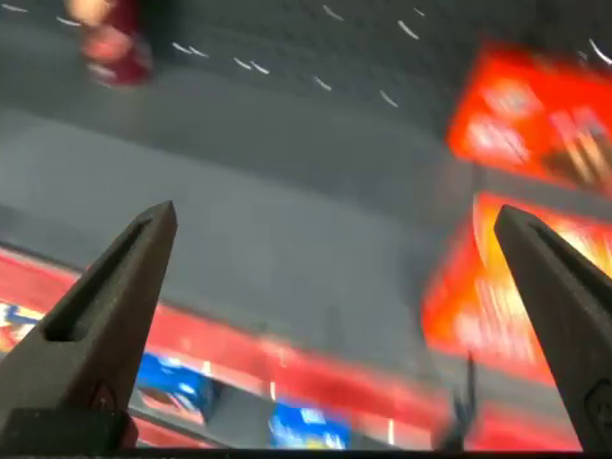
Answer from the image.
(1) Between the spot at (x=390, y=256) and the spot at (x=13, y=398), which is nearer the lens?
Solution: spot at (x=13, y=398)
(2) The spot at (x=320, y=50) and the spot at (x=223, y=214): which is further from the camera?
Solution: spot at (x=320, y=50)
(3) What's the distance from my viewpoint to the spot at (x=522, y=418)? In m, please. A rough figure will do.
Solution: 0.25
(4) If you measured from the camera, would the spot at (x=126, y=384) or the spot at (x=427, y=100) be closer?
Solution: spot at (x=126, y=384)
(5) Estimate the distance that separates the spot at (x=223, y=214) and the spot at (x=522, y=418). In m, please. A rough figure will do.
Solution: 0.25
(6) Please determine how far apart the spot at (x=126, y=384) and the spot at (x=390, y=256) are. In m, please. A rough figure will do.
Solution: 0.25
